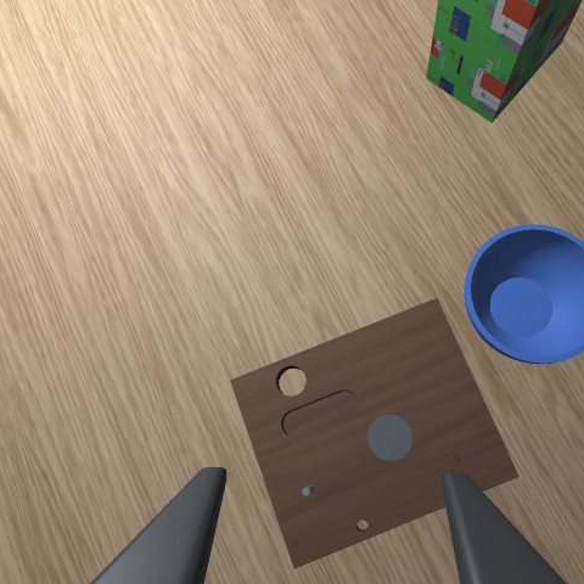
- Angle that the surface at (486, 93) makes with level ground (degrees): 90
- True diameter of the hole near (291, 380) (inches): 1
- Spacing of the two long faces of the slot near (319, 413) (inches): 1
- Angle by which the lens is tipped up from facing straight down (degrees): 17
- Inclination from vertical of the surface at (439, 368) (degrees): 90
